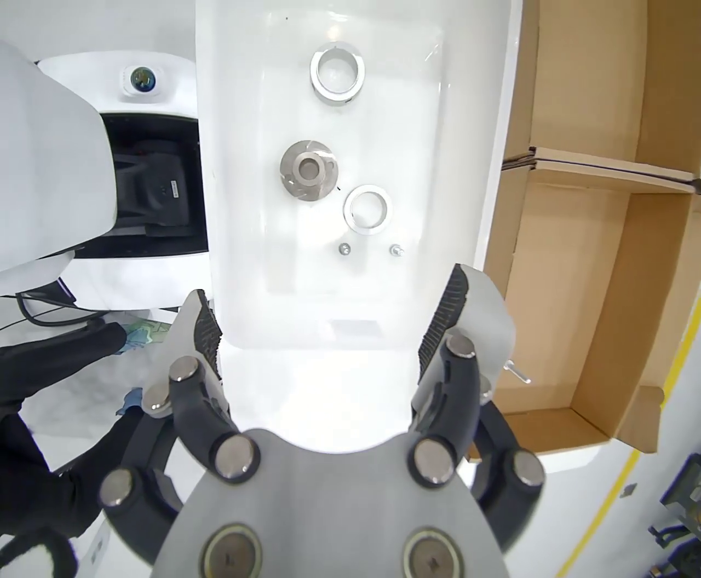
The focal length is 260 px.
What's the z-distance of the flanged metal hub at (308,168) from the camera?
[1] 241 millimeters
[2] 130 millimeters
1
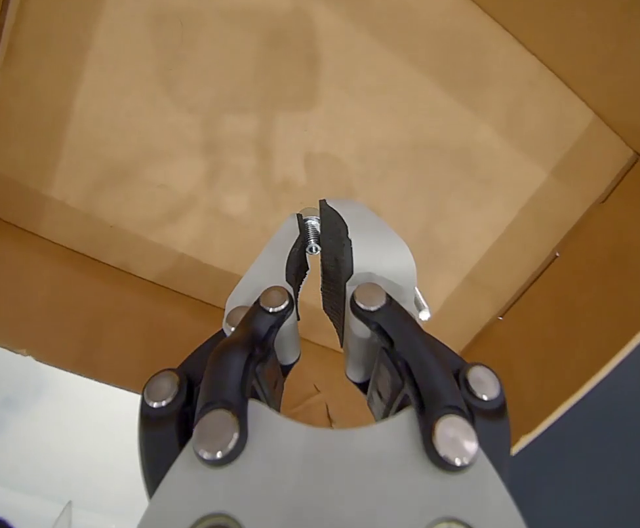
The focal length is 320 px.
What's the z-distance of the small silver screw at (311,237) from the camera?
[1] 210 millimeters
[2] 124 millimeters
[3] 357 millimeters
2
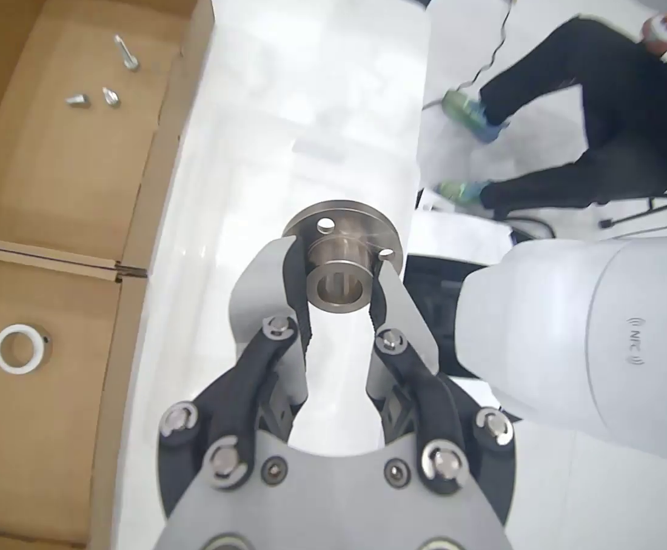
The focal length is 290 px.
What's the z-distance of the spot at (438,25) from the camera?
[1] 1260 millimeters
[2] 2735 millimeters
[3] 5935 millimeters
1
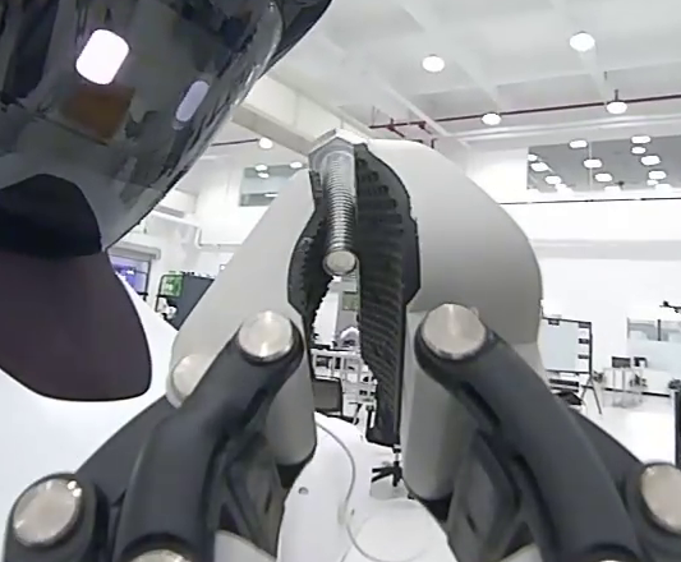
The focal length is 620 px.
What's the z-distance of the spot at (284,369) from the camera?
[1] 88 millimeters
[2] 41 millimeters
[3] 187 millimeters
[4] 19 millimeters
1
